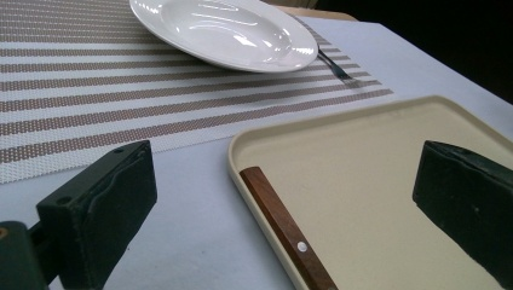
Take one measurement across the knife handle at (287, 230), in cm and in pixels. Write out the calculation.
Real size ≈ 1.4 cm
Edge pixels: (278, 237), (297, 225)
Size in pixels = √((297 - 278)² + (237 - 225)²) = 22 px
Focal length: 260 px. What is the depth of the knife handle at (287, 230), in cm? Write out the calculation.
Depth = focal length × real size / size in pixels = 260 × 1.4 / 22 = 16.5 cm
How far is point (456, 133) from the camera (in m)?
0.34
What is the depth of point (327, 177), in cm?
21.2
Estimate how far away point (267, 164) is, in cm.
20.3
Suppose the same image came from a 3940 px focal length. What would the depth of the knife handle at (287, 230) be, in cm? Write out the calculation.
Depth = focal length × real size / size in pixels = 3940 × 1.4 / 22 = 250.7 cm
